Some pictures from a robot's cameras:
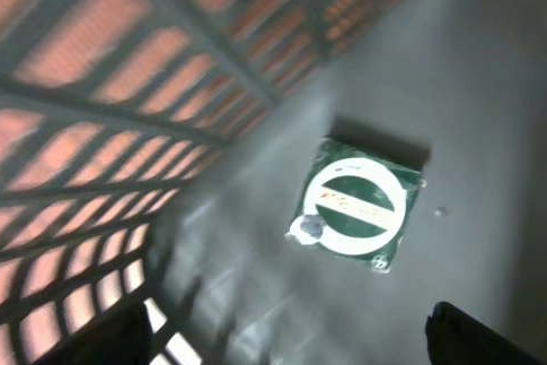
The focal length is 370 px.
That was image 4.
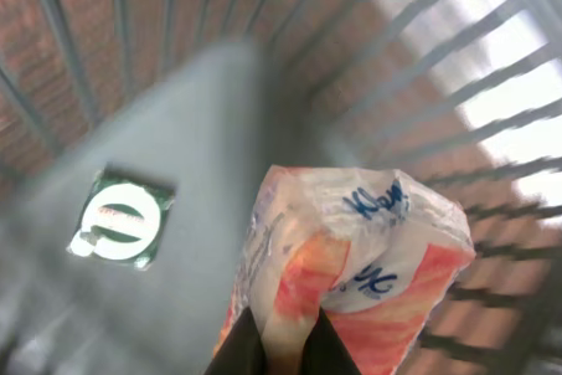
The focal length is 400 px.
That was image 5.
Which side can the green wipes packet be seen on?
left
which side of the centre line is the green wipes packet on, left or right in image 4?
right
